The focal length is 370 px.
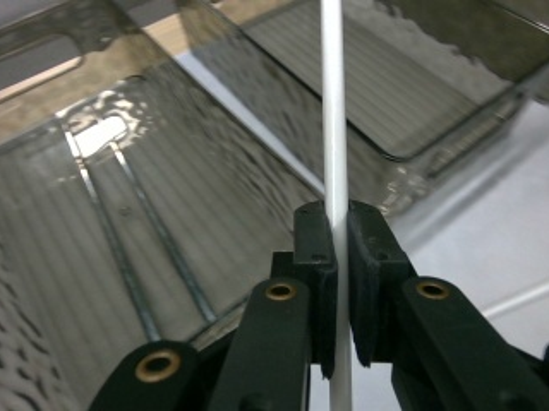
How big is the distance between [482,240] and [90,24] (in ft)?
1.055

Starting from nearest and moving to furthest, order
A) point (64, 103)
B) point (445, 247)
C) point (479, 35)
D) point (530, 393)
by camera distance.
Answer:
point (530, 393), point (445, 247), point (479, 35), point (64, 103)

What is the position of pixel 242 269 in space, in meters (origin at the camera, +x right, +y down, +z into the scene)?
(-0.019, 0.040, 0.233)

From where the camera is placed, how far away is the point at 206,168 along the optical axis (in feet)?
0.910

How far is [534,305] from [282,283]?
0.204 m

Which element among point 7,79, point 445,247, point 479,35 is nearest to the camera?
point 445,247

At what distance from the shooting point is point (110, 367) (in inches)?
8.27

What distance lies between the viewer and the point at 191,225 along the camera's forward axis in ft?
0.833

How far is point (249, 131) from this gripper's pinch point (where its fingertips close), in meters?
0.099

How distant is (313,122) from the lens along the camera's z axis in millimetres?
223

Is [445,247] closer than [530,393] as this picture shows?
No

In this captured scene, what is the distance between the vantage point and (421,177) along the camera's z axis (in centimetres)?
20.8

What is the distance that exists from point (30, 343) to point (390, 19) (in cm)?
35.2

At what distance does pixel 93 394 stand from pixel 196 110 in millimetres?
176

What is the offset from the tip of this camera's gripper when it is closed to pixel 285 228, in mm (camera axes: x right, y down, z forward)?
(-11, 7, 126)

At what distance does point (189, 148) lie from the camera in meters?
0.289

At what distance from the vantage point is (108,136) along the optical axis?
0.303m

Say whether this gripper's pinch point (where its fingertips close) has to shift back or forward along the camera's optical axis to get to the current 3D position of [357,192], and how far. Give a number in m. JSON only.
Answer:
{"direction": "forward", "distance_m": 0.112}

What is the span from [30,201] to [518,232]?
33.6 cm

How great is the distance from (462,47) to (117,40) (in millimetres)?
271

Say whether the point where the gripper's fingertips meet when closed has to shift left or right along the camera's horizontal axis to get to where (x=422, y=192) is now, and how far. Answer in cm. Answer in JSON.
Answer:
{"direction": "right", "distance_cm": 7.8}

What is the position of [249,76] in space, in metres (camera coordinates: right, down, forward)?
(-0.017, -0.093, 0.268)

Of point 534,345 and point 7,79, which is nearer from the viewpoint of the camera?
point 534,345

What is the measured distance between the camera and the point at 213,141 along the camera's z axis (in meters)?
0.260

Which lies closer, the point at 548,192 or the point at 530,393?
the point at 530,393

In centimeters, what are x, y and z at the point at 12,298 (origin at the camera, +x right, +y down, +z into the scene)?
(-14.7, 5.3, 22.1)

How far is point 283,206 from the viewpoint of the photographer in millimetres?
215
